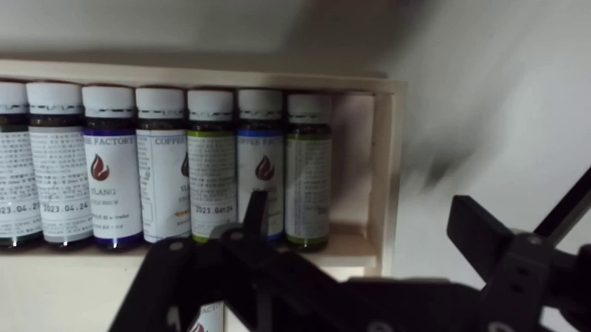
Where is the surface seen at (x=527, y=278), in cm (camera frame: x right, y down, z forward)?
(6.0, 2.9, 8.9)

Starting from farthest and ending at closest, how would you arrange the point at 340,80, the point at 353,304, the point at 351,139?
the point at 351,139
the point at 340,80
the point at 353,304

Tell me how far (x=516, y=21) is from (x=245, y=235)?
182 millimetres

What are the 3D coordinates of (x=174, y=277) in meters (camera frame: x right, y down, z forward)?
(-0.034, 0.030, 0.093)

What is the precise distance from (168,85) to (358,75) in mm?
96

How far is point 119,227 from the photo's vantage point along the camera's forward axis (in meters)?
0.163

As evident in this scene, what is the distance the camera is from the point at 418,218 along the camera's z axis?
198mm

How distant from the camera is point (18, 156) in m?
0.155

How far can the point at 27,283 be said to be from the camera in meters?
0.187

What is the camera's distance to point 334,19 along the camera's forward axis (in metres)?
0.175

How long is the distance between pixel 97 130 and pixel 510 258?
167mm

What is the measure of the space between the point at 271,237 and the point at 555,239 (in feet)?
0.576

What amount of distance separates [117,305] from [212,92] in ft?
0.444

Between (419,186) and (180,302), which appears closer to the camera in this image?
(180,302)

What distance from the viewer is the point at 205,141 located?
15.6cm

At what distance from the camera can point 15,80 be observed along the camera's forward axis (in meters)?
0.155

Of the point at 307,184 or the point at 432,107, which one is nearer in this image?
the point at 307,184

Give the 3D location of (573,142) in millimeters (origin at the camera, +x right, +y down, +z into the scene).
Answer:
(160, -14, 197)

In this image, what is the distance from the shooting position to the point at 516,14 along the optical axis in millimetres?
182

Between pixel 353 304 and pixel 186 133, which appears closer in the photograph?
pixel 353 304

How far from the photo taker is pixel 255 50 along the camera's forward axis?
17.5 centimetres

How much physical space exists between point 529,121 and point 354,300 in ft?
0.574

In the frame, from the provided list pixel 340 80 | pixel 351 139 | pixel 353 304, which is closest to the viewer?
pixel 353 304
